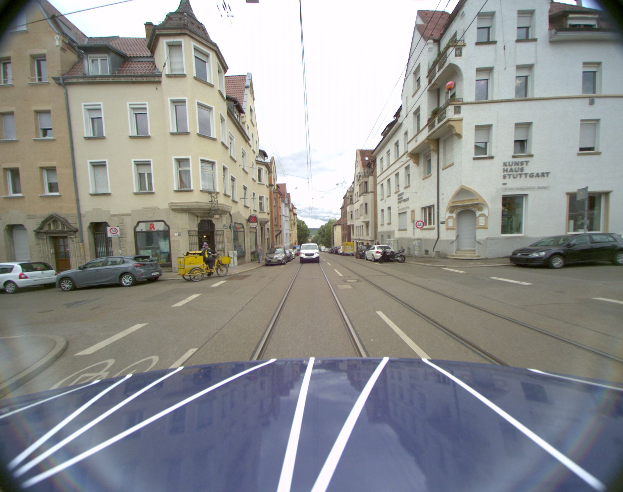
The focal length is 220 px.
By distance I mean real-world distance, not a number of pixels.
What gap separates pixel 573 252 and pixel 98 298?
1926cm

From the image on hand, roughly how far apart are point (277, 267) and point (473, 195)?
13.9 meters

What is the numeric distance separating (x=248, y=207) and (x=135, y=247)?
9422 millimetres

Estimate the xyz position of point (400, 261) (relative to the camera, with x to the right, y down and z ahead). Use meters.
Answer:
(6.45, 0.94, 16.12)

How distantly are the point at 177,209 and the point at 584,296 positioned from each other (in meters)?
17.1

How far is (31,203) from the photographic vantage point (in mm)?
12987

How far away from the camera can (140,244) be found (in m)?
13.8

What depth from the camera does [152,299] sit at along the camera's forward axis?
25.2ft

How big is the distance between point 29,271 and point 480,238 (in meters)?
24.0

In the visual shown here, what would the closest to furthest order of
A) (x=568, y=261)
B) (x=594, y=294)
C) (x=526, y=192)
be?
(x=594, y=294)
(x=568, y=261)
(x=526, y=192)

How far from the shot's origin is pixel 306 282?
9677 millimetres

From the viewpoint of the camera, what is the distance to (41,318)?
6.15 meters

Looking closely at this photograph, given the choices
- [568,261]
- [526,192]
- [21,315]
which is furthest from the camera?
[526,192]

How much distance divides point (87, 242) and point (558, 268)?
24.5 m

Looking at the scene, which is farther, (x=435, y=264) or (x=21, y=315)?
(x=435, y=264)

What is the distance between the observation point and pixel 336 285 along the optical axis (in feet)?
29.2

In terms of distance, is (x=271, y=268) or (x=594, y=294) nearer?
(x=594, y=294)

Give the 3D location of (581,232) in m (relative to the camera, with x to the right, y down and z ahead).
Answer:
(16.17, -0.95, 13.14)

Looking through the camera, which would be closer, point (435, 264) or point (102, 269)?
point (102, 269)

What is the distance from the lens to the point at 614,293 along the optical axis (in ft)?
19.8

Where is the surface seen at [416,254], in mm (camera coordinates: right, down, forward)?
(8626, 526, 18168)

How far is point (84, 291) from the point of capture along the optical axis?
34.0 feet

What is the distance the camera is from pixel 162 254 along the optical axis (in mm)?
13561
